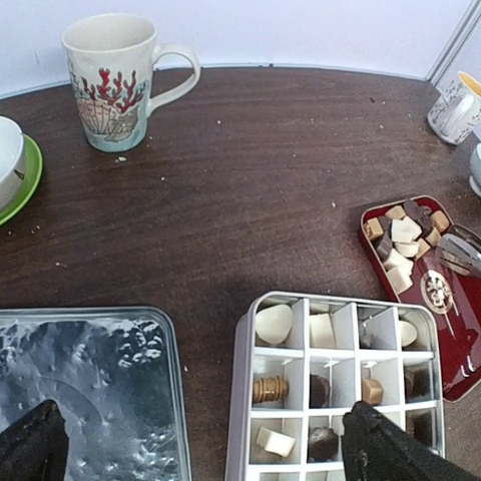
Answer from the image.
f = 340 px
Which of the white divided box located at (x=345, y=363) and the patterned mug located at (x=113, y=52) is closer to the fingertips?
The white divided box.

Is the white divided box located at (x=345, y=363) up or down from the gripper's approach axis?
Down.

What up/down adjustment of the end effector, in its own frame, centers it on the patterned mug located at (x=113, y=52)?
139 mm up.

